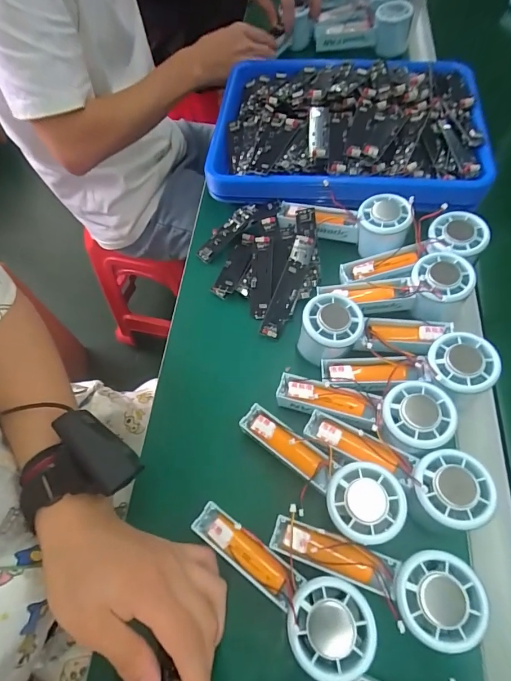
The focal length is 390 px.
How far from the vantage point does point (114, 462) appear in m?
0.287

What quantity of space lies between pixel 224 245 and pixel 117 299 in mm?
675

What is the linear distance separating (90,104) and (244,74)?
22.8 cm

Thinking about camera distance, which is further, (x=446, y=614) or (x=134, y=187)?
(x=134, y=187)

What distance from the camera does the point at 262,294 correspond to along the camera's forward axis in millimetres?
441

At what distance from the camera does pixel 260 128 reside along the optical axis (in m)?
0.500

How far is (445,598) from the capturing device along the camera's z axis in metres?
0.264

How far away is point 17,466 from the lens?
0.324 meters

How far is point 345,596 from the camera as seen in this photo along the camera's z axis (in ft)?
0.887

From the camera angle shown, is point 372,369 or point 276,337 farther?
point 276,337

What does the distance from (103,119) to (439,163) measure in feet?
1.442

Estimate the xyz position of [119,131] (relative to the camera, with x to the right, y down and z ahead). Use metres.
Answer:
(-0.186, -0.286, 0.536)

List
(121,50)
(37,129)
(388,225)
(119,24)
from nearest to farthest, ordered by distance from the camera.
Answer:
(388,225), (37,129), (119,24), (121,50)

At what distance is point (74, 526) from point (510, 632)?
13.26 inches

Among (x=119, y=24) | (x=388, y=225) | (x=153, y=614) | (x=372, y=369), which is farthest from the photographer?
(x=119, y=24)

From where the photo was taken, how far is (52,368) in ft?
1.295

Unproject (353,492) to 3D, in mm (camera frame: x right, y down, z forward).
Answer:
(75, 116, 298)

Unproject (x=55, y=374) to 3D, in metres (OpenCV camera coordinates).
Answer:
(-0.203, 0.034, 0.396)

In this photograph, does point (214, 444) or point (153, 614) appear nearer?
point (153, 614)

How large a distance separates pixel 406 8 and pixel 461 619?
80.5 centimetres

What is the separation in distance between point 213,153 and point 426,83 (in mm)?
287

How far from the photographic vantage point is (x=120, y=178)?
675mm

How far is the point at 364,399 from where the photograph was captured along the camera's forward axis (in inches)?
14.08
